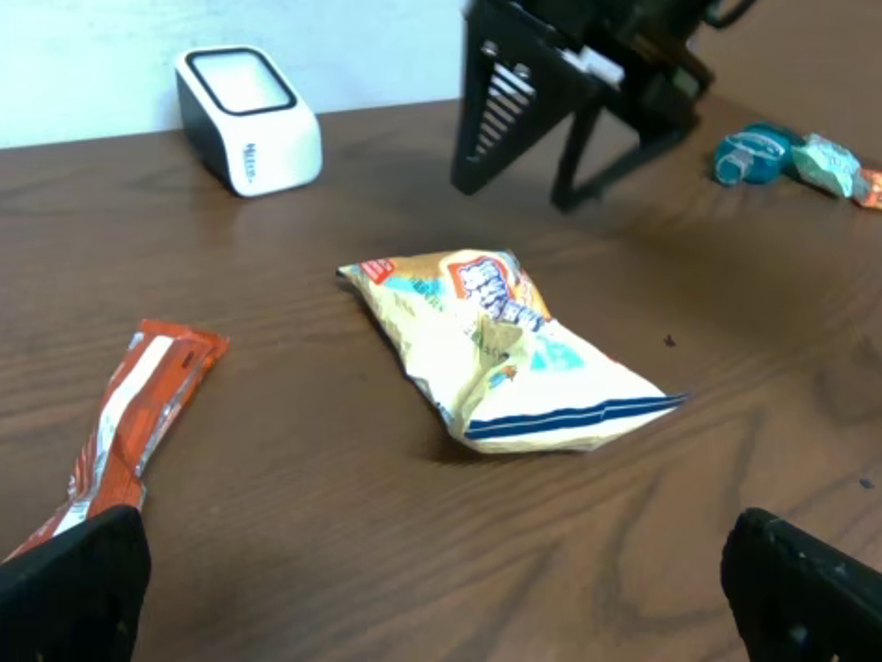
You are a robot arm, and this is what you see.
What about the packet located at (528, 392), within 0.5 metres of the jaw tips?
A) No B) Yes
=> B
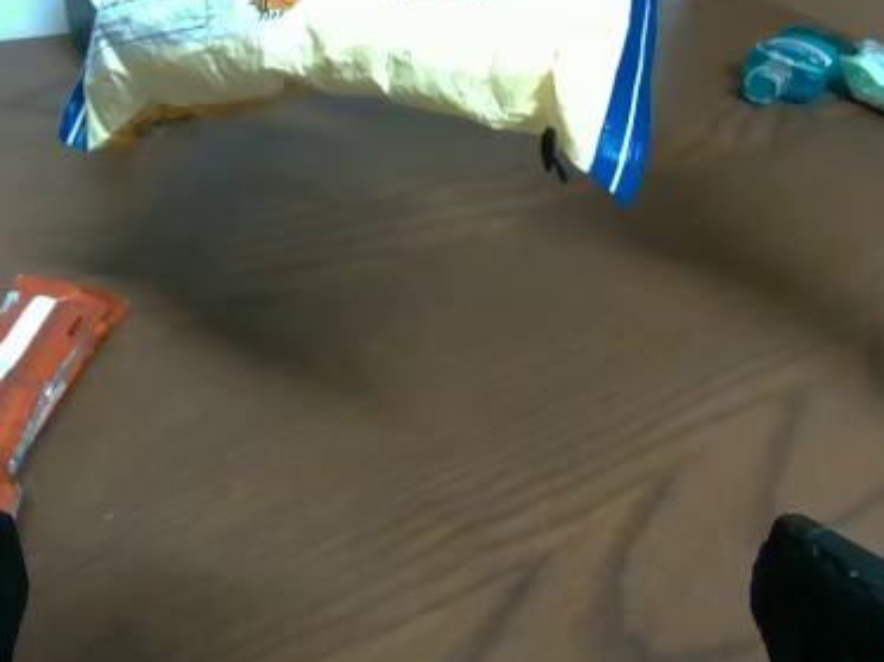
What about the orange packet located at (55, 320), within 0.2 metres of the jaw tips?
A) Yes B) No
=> B
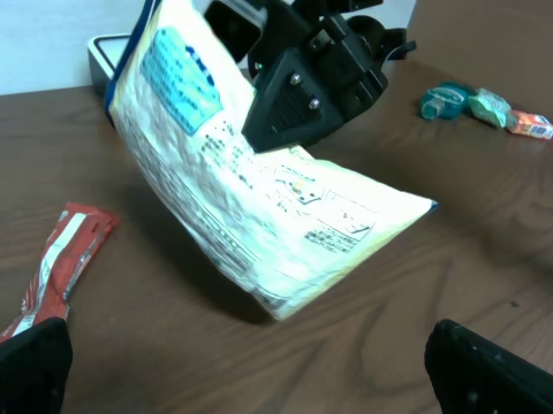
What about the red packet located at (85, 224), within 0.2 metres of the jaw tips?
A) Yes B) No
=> B
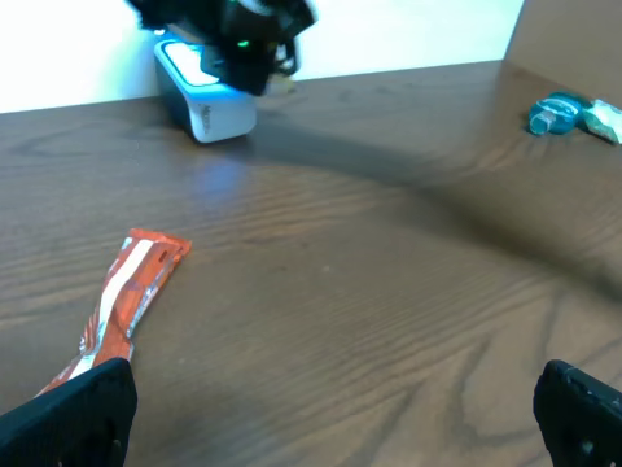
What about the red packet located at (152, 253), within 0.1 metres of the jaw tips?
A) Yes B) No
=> B
